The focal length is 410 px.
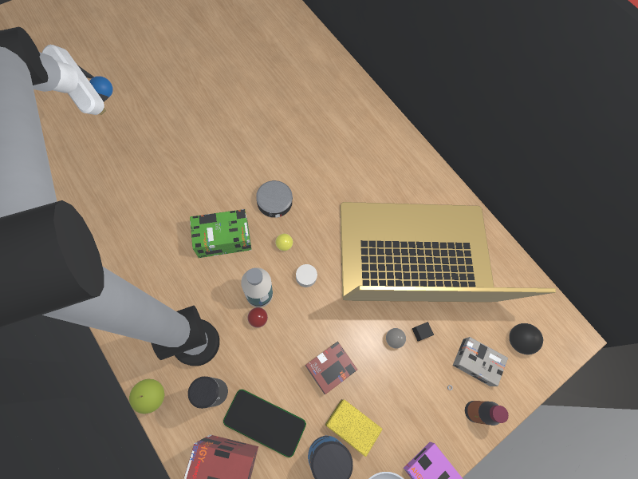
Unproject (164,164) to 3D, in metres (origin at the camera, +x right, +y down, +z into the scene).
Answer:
(-0.379, -0.185, 1.017)

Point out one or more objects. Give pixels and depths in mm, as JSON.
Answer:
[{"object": "phone", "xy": [265, 423], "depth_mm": 826}, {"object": "ball", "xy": [284, 242], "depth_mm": 929}, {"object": "can", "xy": [207, 392], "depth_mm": 722}, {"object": "laptop", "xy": [419, 255], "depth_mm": 970}]

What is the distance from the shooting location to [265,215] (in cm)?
98.4

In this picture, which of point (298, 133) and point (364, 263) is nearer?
point (364, 263)

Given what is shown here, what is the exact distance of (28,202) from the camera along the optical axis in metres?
0.300

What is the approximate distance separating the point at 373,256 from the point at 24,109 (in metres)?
0.709

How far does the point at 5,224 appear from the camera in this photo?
0.859 feet

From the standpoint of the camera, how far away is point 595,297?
2.951 feet

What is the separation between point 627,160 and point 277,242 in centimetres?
66.4

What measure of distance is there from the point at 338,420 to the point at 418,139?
71.8 cm

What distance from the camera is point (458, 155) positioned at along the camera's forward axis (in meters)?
1.026

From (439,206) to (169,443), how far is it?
0.788 m

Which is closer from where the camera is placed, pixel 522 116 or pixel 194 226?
pixel 522 116

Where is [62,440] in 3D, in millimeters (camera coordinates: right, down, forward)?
(-489, 382, 790)

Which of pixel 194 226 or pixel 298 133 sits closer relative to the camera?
pixel 194 226

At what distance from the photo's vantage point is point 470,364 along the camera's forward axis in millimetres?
868

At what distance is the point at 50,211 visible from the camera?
0.267m

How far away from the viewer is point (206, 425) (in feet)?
2.703
